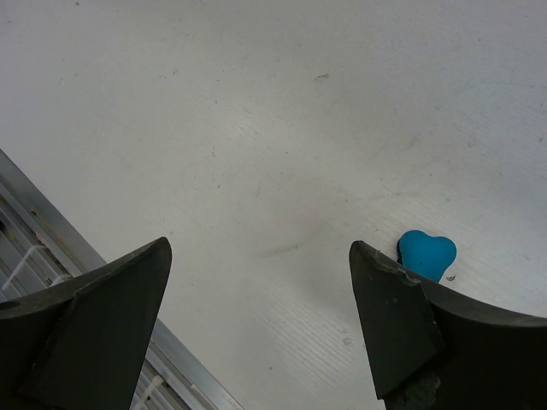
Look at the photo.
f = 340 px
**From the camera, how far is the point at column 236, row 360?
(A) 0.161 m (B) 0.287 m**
B

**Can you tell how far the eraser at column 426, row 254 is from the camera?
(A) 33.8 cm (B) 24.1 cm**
B

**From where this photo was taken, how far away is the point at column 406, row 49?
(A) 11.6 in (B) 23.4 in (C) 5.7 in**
A

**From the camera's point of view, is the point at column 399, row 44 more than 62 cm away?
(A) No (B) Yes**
A

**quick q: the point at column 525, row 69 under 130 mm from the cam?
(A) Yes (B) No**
B

